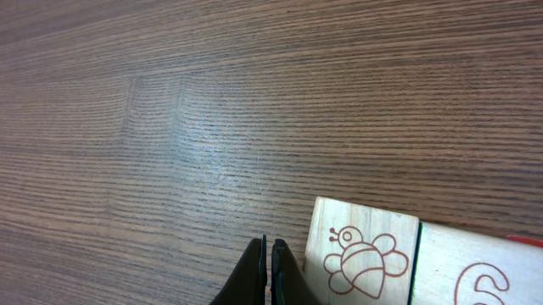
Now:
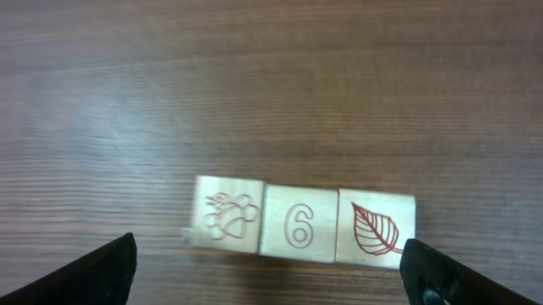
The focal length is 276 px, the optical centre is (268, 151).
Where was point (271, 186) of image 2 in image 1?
[429, 227]
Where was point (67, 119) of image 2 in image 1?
[163, 121]
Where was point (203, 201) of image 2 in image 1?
[324, 234]
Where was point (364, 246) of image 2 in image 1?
out of view
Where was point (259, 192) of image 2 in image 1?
[410, 234]
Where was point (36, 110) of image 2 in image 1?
[136, 110]
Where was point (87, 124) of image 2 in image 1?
[182, 126]
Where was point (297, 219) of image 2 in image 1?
[478, 288]
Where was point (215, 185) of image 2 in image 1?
[344, 214]
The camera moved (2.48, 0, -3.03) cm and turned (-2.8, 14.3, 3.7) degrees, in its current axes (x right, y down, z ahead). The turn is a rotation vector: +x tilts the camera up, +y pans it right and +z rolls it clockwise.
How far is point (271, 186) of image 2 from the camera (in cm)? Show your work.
Match in image 1: (429, 227)
Lens distortion: small
Without the rotation = (429, 227) rotated by (2.8, -14.3, -3.7) degrees = (349, 198)
Disparity in x = 349 − 271 = 78 px
Pixels from centre = 349 − 268 = 81 px
Depth = (focal length × move right − pixels from centre × move ahead) ÷ disparity = (276 × 2.48 − 81 × (-3.03)) ÷ 78 = (684.48 − (-245.43)) ÷ 78 = 929.91 ÷ 78 = 11.9 cm
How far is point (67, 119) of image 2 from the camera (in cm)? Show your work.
Match in image 1: (163, 121)
Lens distortion: small
Without the rotation = (163, 121) rotated by (2.8, -14.3, -3.7) degrees = (70, 112)
Disparity in y = 112 − 119 = -7 px, too small to triangulate
Estimated depth ≈ 16.3 cm
